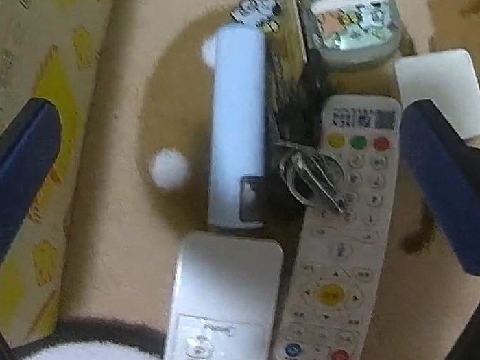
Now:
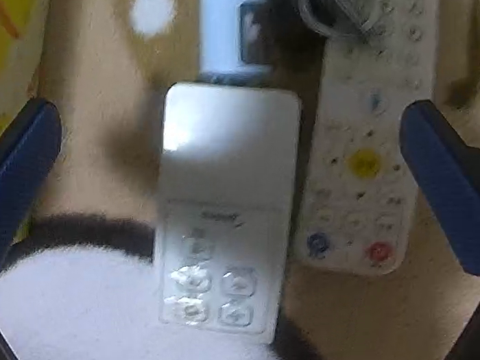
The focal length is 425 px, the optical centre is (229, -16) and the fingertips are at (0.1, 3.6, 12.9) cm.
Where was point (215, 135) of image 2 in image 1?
[217, 271]
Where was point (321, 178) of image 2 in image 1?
[297, 304]
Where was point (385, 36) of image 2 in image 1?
[352, 202]
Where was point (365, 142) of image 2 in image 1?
[331, 280]
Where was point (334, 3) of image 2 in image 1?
[313, 182]
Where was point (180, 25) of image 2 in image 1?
[192, 183]
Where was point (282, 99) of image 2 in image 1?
[270, 246]
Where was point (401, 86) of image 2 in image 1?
[362, 240]
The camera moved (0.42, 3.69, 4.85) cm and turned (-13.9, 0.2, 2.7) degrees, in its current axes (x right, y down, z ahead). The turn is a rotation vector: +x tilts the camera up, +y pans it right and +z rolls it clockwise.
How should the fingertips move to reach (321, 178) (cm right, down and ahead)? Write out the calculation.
Same point in image 1: (297, 304)
Lens distortion: too large to triangulate
Depth by eye ≈ 14.2 cm
Right of the camera ≈ 3.4 cm
Down from the camera ≈ 7.1 cm
Offset = (right, down, depth) − fingertips = (3.4, 7.1, 14.2) − (0.1, 3.6, 12.9) = (3.3, 3.5, 1.3) cm
Is that point where the fingertips would close? no
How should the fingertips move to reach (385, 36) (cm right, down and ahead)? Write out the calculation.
Same point in image 1: (352, 202)
Lens distortion: too large to triangulate
Depth by eye ≈ 14.9 cm
Right of the camera ≈ 5.8 cm
Down from the camera ≈ 1.9 cm
Offset = (right, down, depth) − fingertips = (5.8, 1.9, 14.9) − (0.1, 3.6, 12.9) = (5.7, -1.7, 2.0) cm
Is that point where the fingertips would close? no
